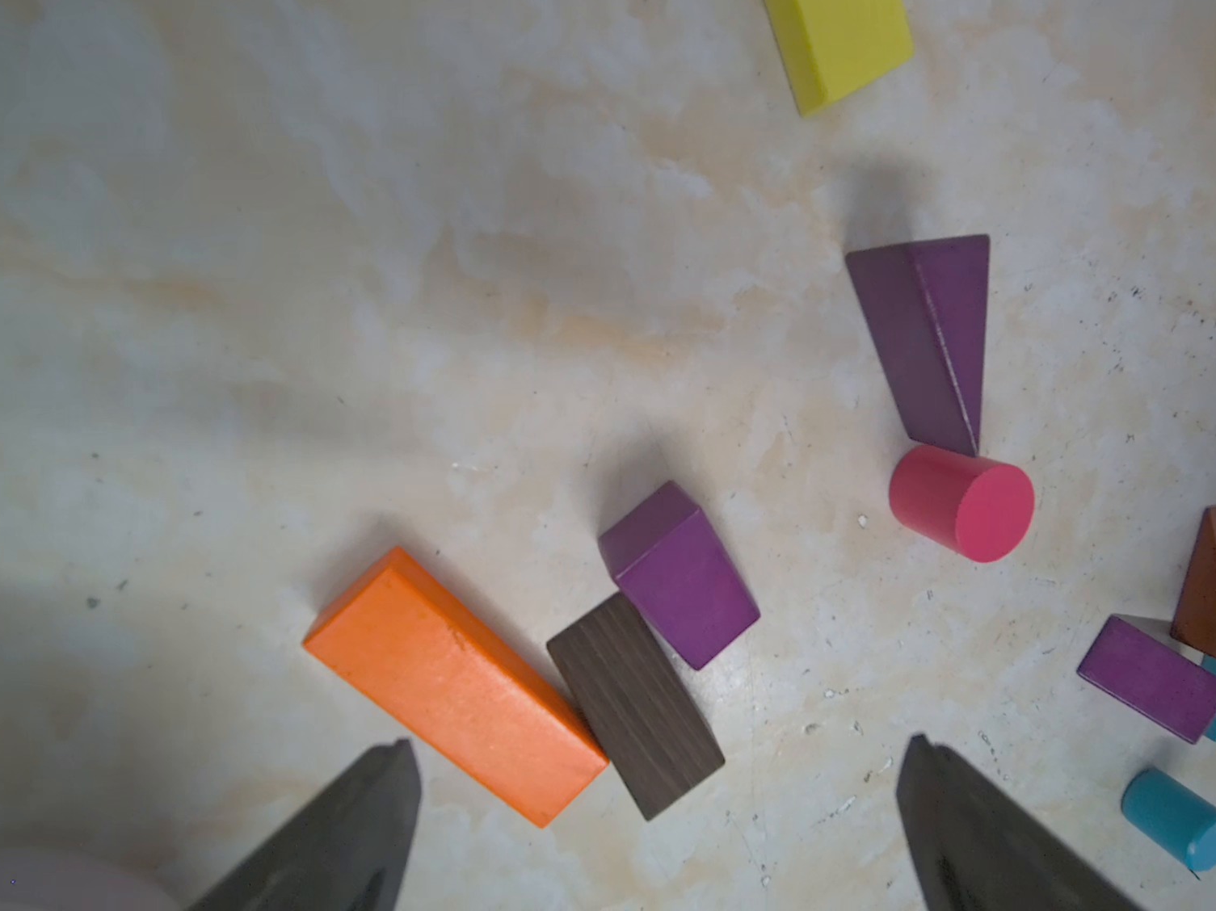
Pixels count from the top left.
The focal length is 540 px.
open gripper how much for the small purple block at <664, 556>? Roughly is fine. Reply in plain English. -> About 29 millimeters across.
